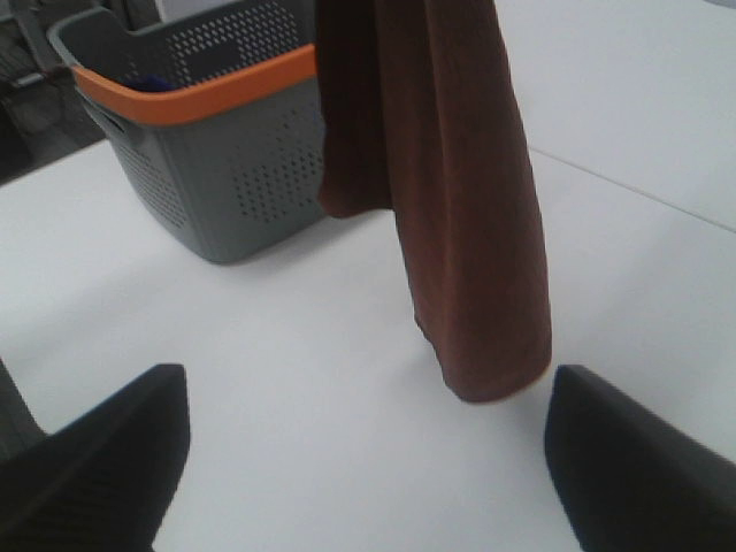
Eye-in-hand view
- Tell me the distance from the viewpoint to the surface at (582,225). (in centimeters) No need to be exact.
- 51 cm.
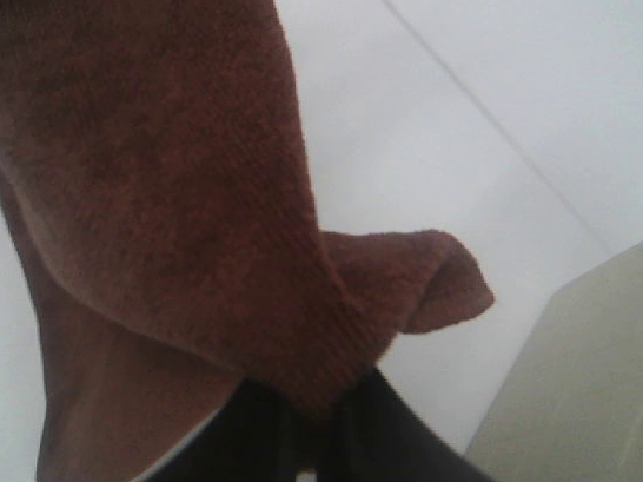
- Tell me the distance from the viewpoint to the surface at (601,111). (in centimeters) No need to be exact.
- 51 cm.
